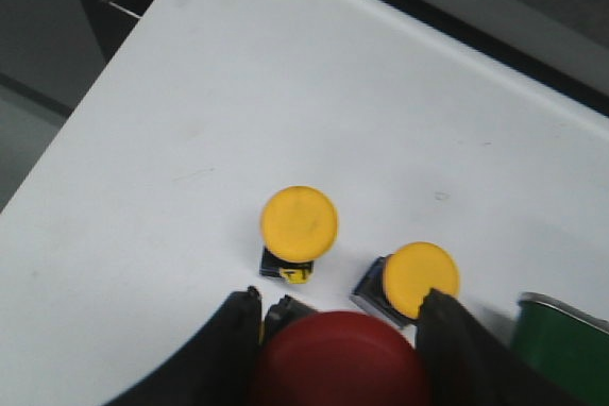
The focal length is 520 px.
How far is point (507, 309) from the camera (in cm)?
32.9
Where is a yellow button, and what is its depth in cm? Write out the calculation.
Position in the image: (299, 221)
Endpoints: (260, 224), (337, 224)
Span in the image = 337 − 260 = 77 px
Real span ≈ 3.6 cm
Depth = focal length × real span / span in the image = 520 × 3.6 / 77 = 24.3 cm
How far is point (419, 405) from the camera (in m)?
0.104
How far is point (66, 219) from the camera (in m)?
0.295
